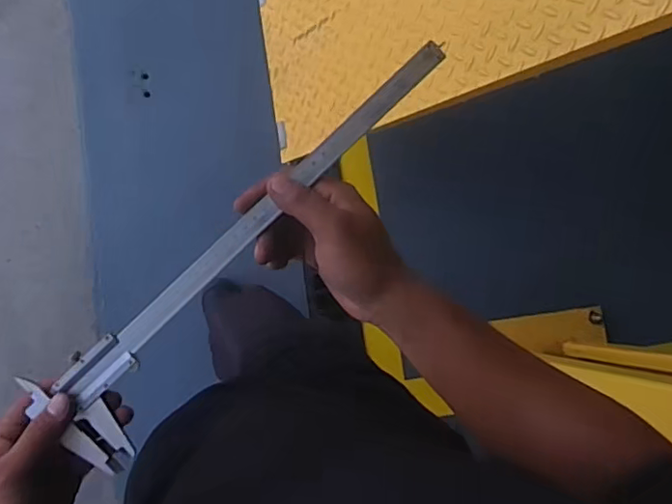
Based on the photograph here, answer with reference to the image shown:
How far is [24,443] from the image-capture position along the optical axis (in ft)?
1.299

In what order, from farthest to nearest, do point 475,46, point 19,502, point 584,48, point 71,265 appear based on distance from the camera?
point 71,265 → point 475,46 → point 584,48 → point 19,502

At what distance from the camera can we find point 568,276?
1116 mm

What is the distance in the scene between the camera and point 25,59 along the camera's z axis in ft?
4.999

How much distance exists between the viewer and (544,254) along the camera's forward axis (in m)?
1.156

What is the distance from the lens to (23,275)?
1545 mm

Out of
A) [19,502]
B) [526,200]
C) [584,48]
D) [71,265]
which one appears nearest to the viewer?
[19,502]

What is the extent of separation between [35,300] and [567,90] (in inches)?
54.42

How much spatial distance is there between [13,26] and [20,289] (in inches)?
27.88

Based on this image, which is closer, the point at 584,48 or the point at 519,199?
the point at 584,48

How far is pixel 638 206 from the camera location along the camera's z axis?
960mm

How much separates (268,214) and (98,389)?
0.183 metres

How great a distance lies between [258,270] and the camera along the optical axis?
1.155 metres

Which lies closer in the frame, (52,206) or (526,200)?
(526,200)

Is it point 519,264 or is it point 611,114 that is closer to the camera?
point 611,114

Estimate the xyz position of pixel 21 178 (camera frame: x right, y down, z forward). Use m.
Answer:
(-0.880, -0.207, 1.571)

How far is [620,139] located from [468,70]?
0.900 feet

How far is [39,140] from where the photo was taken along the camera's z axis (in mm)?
1548

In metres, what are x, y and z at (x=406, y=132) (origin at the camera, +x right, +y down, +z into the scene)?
(0.158, -0.271, 1.324)

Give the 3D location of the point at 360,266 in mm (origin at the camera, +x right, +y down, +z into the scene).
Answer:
(17, 10, 411)

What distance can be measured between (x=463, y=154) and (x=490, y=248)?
0.684 feet

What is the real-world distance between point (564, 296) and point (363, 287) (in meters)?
0.829

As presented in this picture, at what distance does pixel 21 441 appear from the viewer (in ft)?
1.299
